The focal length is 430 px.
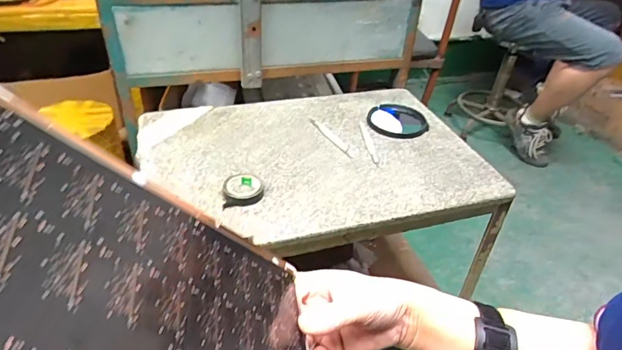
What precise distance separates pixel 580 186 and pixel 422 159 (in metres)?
1.238

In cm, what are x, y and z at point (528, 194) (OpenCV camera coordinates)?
(82.5, 7.3, 163.0)

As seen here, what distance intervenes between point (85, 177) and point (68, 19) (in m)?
1.196

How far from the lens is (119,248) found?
207 mm

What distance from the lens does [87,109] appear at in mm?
1173

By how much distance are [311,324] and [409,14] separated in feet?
2.684

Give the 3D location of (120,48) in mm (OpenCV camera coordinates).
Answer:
(-348, -231, 786)

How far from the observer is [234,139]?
0.807m

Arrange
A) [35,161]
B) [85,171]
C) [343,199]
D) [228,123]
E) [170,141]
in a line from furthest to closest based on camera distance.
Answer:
[228,123]
[170,141]
[343,199]
[85,171]
[35,161]

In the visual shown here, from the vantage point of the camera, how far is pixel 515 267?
50.83 inches

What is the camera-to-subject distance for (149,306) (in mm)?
206

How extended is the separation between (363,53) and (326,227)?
1.672 feet

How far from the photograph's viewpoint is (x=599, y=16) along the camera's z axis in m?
1.947

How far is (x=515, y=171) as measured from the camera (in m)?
1.795

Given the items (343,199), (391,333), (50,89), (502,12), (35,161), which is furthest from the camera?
(502,12)

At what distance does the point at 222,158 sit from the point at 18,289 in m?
0.601

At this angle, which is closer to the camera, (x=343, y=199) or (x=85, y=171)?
(x=85, y=171)

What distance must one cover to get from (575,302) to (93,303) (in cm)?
134.9

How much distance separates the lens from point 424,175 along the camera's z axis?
76.1 centimetres

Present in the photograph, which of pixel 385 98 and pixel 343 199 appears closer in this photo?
pixel 343 199

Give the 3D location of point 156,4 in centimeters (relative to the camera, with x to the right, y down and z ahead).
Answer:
(-27.6, -30.4, 76.8)

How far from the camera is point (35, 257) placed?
16.9 centimetres

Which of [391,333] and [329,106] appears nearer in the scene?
[391,333]
